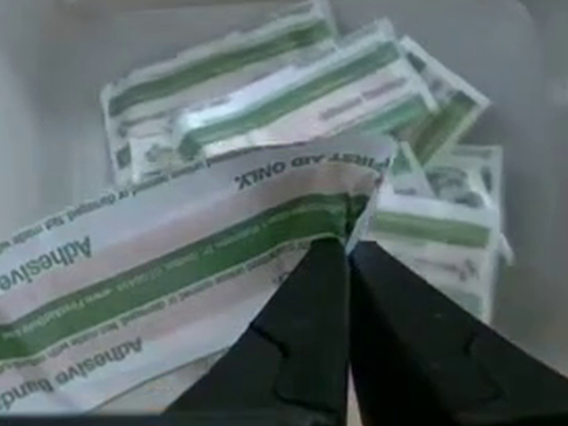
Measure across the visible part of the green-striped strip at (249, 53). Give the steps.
True span ≈ 8.1 cm
Endpoints: (109, 104), (330, 25)
Apparent span = √((330 - 109)² + (104 - 25)²) = 235 px
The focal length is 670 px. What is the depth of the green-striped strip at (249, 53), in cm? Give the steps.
Distance from the camera = focal length · true span / apparent span = 670 · 8.1 / 235 = 23.1 cm
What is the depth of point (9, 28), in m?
0.209
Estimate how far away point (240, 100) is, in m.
0.210
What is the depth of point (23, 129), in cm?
22.4
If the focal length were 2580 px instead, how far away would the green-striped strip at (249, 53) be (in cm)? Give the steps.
Distance from the camera = focal length · true span / apparent span = 2580 · 8.1 / 235 = 88.9 cm
